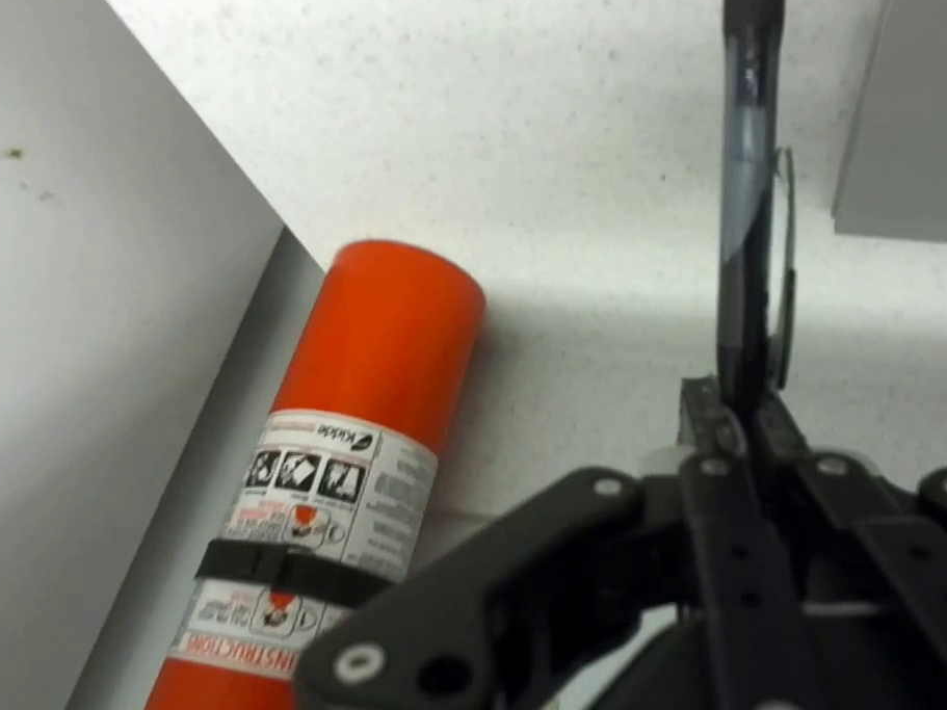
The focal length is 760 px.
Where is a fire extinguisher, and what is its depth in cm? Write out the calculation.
Position in the image: (312, 547)
Opposite edges: (249, 464), (415, 536)
Apparent size = √((415 - 249)² + (536 - 464)²) = 181 px
Physical size ≈ 7.7 cm
Depth = focal length × physical size / apparent size = 760 × 7.7 / 181 = 32.3 cm
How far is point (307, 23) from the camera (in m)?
0.263
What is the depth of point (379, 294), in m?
0.364
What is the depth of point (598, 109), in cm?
27.2
